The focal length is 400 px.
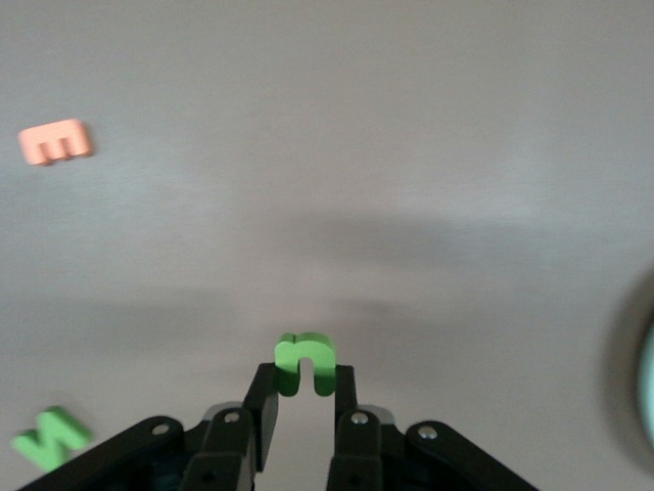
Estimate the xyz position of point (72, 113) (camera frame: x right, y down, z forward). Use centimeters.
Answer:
(-15.0, -8.0, 22.8)

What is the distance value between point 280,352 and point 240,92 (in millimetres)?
165

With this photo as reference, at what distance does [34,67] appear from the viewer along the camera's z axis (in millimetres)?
224

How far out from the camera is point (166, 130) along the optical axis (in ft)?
0.773

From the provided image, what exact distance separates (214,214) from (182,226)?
0.068ft

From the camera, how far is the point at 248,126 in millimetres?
241

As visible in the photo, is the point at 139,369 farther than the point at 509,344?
No

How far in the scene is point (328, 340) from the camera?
151 mm

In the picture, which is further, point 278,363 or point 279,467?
point 279,467

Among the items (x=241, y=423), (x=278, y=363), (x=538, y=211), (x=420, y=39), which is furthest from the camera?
(x=538, y=211)

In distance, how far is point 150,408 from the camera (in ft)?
0.826

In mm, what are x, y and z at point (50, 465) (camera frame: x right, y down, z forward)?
(-173, 134, 244)

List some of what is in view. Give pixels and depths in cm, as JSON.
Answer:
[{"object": "small green letter", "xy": [305, 348], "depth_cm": 14.6}]

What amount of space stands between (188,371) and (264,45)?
208 mm

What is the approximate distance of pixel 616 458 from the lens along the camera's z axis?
11.78 inches

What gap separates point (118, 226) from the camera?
0.781 ft

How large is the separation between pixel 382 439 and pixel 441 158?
193 millimetres

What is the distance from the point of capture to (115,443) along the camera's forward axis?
0.339 feet
